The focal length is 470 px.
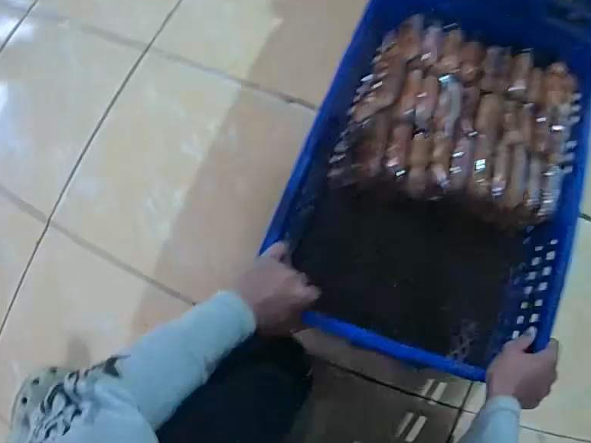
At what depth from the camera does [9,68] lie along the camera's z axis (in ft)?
3.064

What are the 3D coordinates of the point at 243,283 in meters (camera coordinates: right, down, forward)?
(-0.061, 0.072, 0.541)

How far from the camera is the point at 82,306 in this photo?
0.765 meters

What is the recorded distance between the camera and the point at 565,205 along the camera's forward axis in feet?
1.985

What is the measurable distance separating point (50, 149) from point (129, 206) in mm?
233

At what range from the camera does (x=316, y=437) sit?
70.3cm

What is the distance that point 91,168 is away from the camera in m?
0.842

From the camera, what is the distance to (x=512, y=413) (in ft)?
1.519

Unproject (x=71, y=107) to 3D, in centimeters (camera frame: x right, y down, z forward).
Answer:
(-46.9, -22.4, 87.9)

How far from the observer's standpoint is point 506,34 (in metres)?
0.692

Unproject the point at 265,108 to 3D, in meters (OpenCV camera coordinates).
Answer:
(-0.056, -0.208, 0.856)

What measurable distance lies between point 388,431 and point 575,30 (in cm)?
73.7

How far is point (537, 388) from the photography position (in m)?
0.494

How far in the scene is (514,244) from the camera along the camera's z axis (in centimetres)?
72.7
